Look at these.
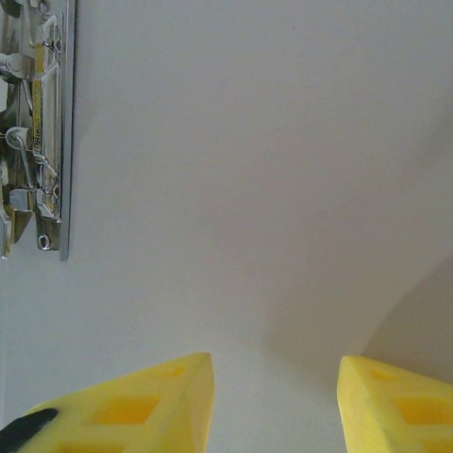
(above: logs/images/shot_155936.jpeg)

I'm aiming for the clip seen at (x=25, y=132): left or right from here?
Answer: left
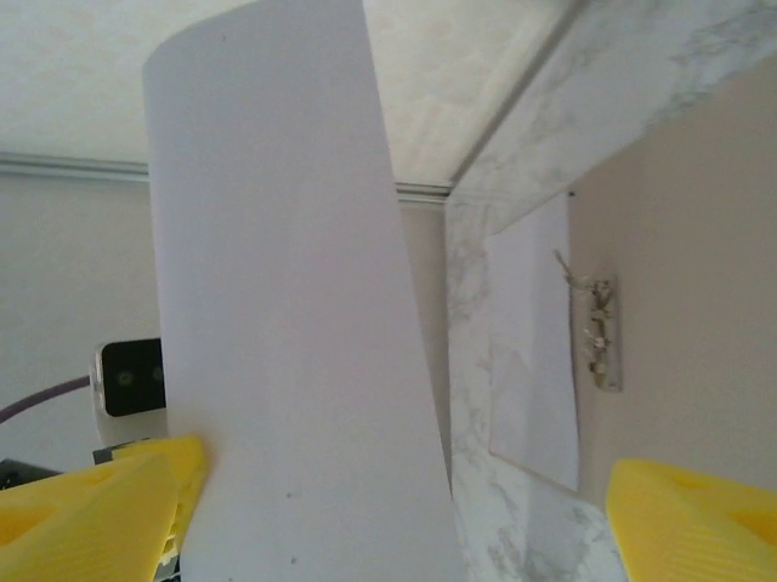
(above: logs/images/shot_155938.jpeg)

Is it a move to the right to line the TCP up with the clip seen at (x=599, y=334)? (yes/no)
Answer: Yes
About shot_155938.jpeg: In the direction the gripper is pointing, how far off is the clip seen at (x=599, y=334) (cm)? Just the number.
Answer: 30.2
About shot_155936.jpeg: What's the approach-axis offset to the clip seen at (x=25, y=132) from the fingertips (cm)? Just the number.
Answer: 6.1
